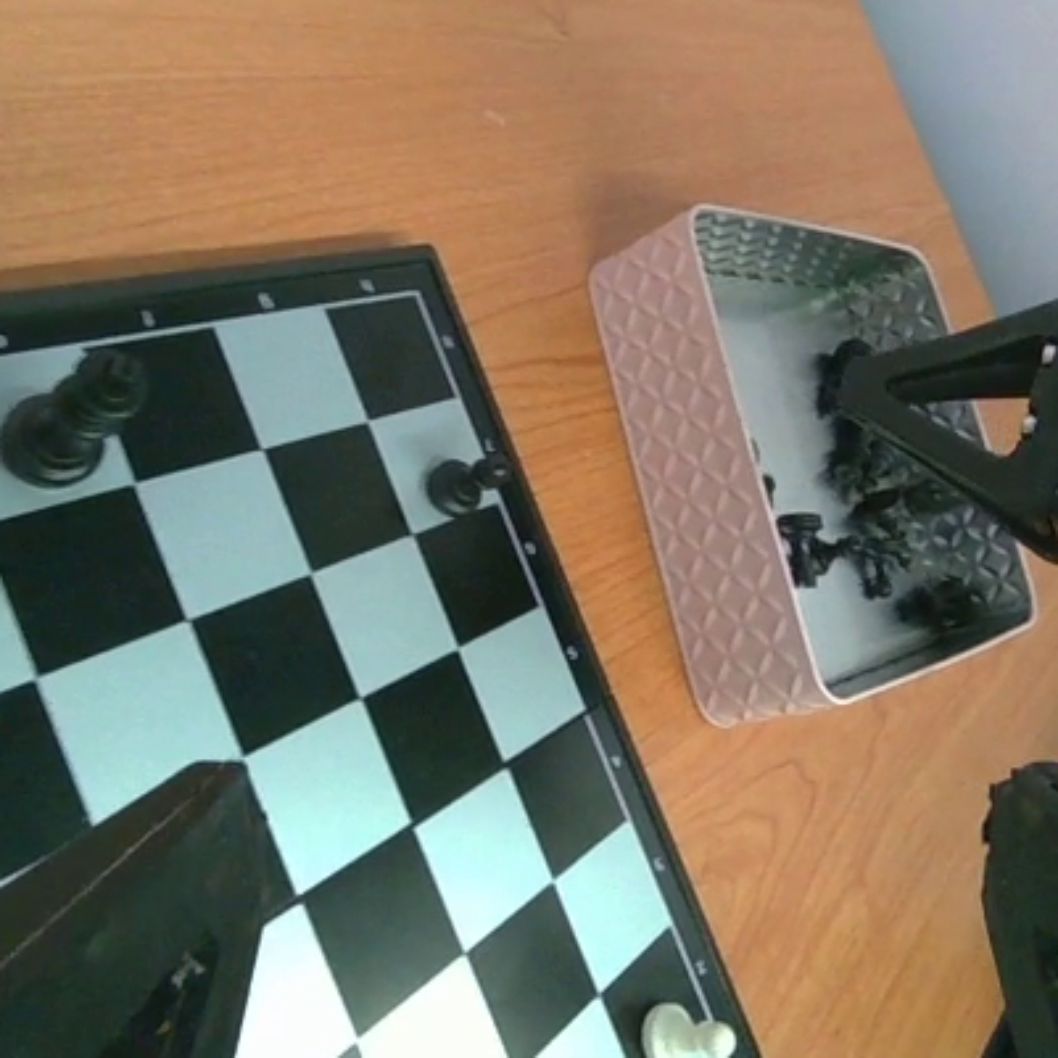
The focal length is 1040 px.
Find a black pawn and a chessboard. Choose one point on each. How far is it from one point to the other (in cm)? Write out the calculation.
Black pawn: pixel (457, 484), depth ≈ 27.3 cm
Chessboard: pixel (6, 650), depth ≈ 19.3 cm
Offset across the image ≈ 7.9 cm
Depth offset = 27.3 - 19.3 = 8.0 cm
Distance = √(offset across the image² + depth offset²) = √(7.9² + 8.0²) = 11.2 cm
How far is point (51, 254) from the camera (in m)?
0.24
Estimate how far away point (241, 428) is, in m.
0.24
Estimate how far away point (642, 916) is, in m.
0.28
